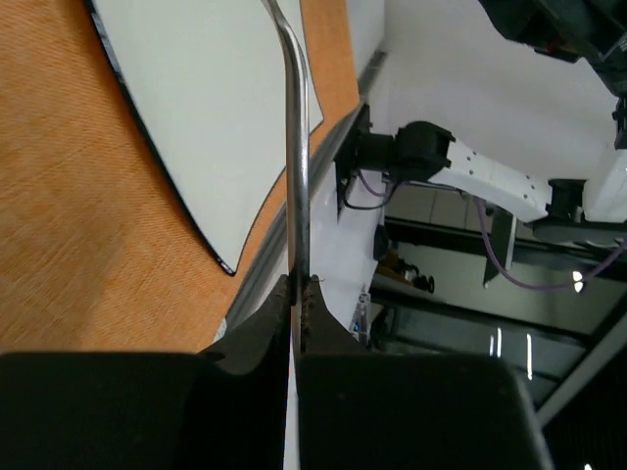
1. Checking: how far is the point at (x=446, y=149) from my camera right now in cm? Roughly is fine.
59 cm.
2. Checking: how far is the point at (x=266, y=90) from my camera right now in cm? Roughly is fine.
30 cm.
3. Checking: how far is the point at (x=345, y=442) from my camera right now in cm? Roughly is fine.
3 cm.
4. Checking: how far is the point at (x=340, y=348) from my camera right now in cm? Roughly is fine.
8 cm.
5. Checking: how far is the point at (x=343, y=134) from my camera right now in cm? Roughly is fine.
58 cm.
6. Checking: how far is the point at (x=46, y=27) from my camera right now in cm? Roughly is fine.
15 cm.
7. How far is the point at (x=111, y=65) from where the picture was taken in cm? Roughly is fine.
17 cm.
